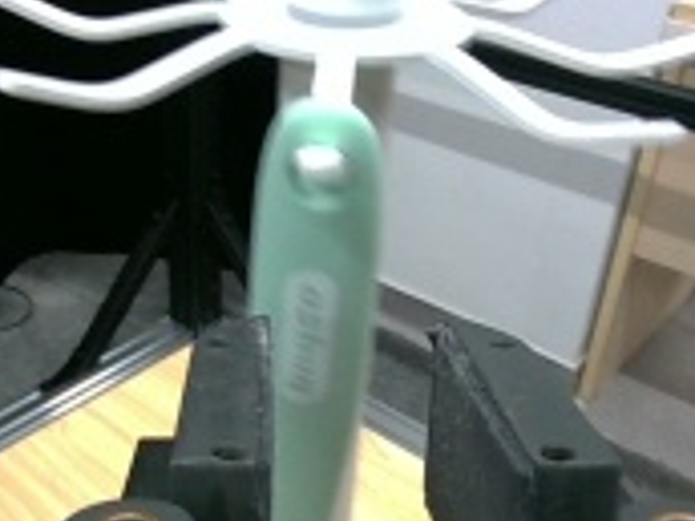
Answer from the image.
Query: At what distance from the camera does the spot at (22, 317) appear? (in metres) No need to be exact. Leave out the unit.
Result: 1.84
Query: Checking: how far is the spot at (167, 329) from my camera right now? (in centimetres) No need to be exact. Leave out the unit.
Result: 180
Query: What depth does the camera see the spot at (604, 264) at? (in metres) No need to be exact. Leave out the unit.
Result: 1.57
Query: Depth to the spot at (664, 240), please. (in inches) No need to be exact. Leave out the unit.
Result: 59
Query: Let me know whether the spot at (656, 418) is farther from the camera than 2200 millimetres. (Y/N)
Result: N.
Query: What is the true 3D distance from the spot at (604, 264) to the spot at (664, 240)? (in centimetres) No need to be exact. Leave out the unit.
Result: 11
